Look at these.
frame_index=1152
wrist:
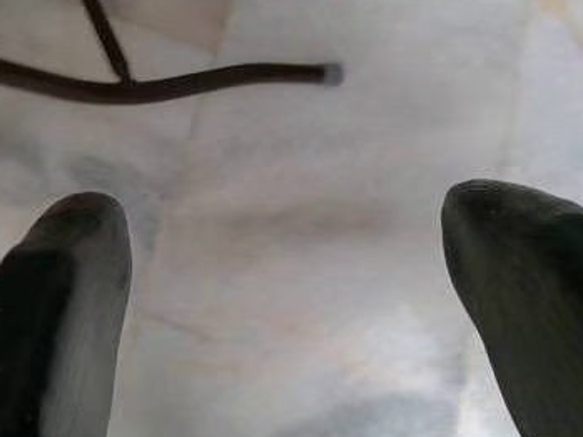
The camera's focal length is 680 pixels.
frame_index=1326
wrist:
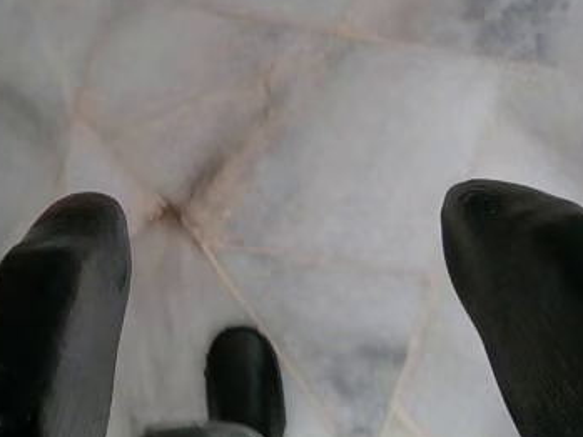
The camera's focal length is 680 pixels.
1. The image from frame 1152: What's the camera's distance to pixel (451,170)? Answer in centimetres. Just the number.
71.3
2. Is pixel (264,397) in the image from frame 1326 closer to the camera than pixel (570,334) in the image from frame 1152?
no
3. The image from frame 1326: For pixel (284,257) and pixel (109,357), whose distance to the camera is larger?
pixel (284,257)
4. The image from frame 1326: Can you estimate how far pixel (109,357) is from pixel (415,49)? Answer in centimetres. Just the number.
65.6
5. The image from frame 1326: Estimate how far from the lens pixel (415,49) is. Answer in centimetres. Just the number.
69.8
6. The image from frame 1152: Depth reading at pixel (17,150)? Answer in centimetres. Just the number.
76.4
